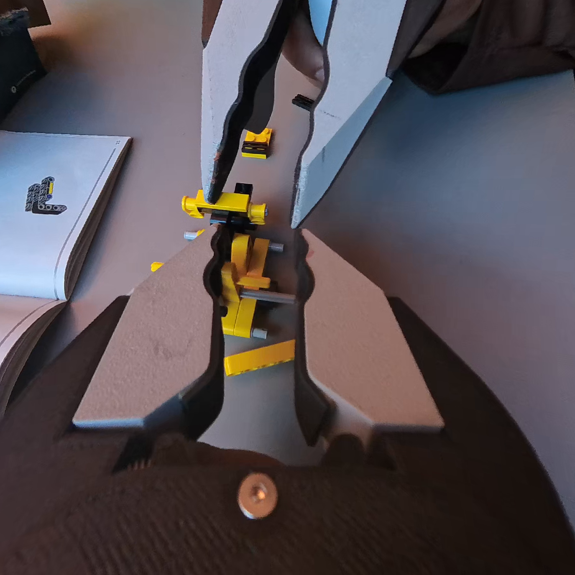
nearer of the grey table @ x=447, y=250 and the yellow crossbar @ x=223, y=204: the yellow crossbar
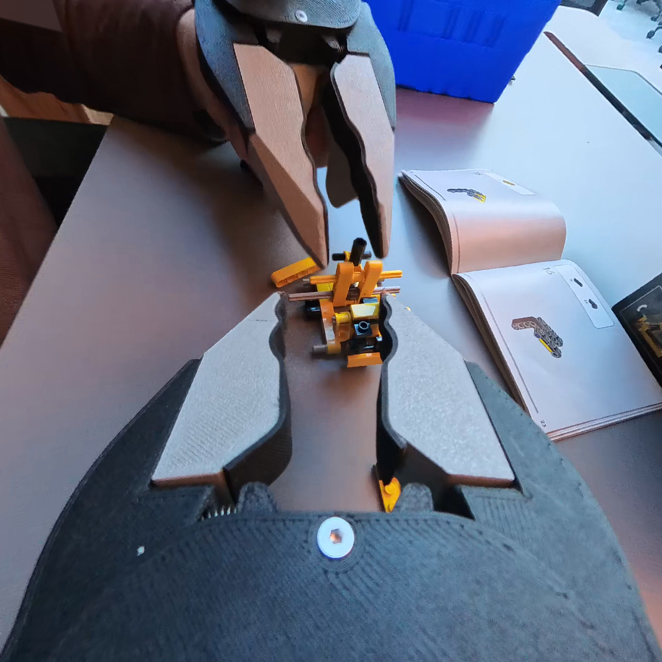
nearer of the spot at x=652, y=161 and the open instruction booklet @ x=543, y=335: the open instruction booklet @ x=543, y=335
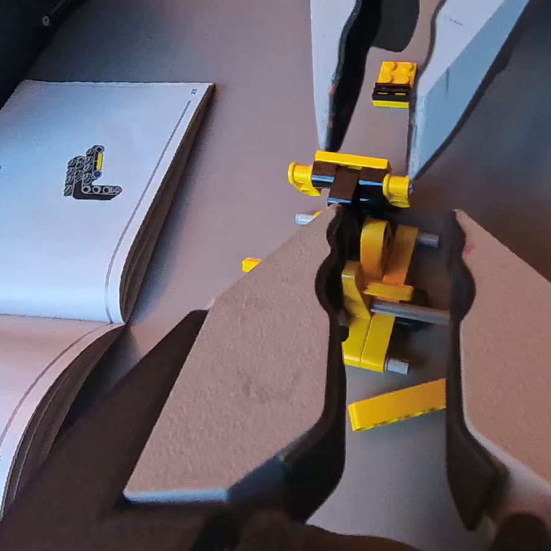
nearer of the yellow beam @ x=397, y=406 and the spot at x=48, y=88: the yellow beam @ x=397, y=406
